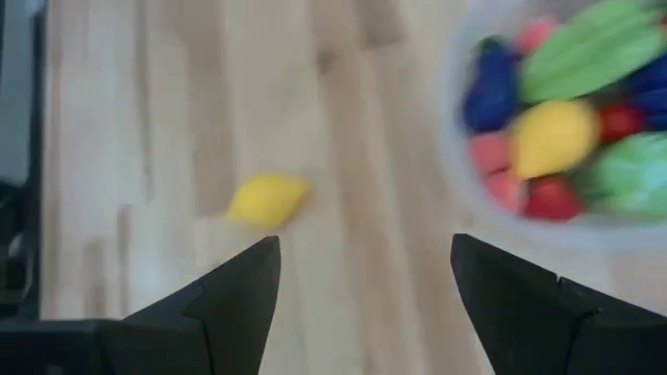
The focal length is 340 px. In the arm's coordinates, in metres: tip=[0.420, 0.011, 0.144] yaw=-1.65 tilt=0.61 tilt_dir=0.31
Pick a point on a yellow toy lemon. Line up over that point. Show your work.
Yellow toy lemon: pixel (267, 198)
Going straight down, the gripper lands at: (401, 253)
Error right in the image: about -0.094 m
Error up in the image: about 0.040 m
Image right, in the arm's axes = (cos(yaw), sin(yaw)) = (cos(-1.65), sin(-1.65)) = (-0.079, -0.997)
Image up, in the arm's axes = (-sin(yaw), cos(yaw)) = (0.997, -0.079)
Move = error right * image right + error up * image up = -0.094 * (-0.079, -0.997) + 0.040 * (0.997, -0.079) = (0.047, 0.091) m
New position = tip + move = (0.420, 0.011) + (0.047, 0.091) = (0.467, 0.102) m
Distance to move = sqrt(0.047^2 + 0.091^2) = 0.102 m
Already lined up (within 0.02 m)? 0.102 >= 0.02, so no
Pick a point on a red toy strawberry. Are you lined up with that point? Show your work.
Red toy strawberry: pixel (621, 119)
Going straight down, the gripper lands at: (401, 253)
Error right in the image: about 0.139 m
Error up in the image: about 0.080 m
Image right, in the arm's axes = (cos(yaw), sin(yaw)) = (cos(-1.65), sin(-1.65)) = (-0.079, -0.997)
Image up, in the arm's axes = (-sin(yaw), cos(yaw)) = (0.997, -0.079)
Move = error right * image right + error up * image up = 0.139 * (-0.079, -0.997) + 0.080 * (0.997, -0.079) = (0.069, -0.145) m
New position = tip + move = (0.420, 0.011) + (0.069, -0.145) = (0.489, -0.134) m
Distance to move = sqrt(0.069^2 + (-0.145)^2) = 0.161 m
Lined up (within 0.02 m)? 0.161 >= 0.02, so no
